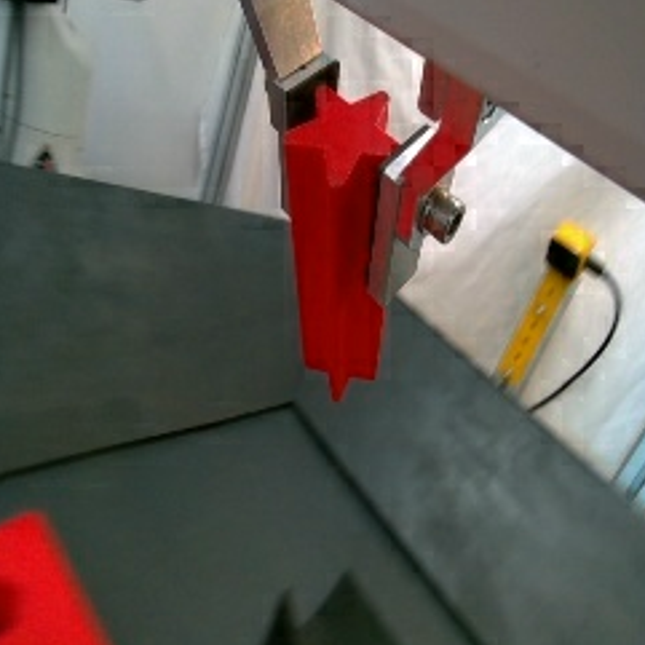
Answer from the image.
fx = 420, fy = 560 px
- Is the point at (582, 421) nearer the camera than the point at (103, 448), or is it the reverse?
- The point at (103, 448)
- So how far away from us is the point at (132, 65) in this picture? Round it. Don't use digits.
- Eighty-six centimetres
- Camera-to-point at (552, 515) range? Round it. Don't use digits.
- Forty-eight centimetres
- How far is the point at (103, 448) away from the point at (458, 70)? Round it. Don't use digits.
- Forty-three centimetres
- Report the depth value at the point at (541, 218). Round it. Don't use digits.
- Fifty-nine centimetres
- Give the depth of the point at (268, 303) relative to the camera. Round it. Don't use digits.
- Fifty-eight centimetres
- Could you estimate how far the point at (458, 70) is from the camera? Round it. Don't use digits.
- Eight centimetres
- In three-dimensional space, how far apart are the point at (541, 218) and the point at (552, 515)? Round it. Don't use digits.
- Thirty centimetres
